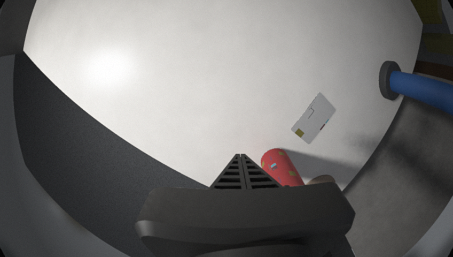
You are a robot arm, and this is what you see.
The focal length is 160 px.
How far left or right, up or down, and forward or back must the fingertips move to reach the point at [216, 44], in cm? Answer in JSON. Use signs: + is right and up and forward. Answer: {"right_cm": -2.7, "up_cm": 9.8, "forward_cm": 14.5}
What direction, left or right, puts the gripper in line with the card? Answer in JSON. Answer: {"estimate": "right"}
How far does the point at [128, 119] sit to either side of the jaws, in cm? Answer in JSON. Count right as positive. Answer: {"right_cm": -20.0}
How far does the point at [212, 43] sit to either side of the jaws, in cm? Answer in JSON. Count right as positive. Answer: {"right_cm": -3.3}
How far ahead of your fingertips is the card, counting only the way the gripper faces, in cm? Answer in JSON. Answer: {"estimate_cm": 13.4}
In this picture, how far from the camera is the point at [128, 119], in cm? Answer in JSON. Answer: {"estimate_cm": 26.4}
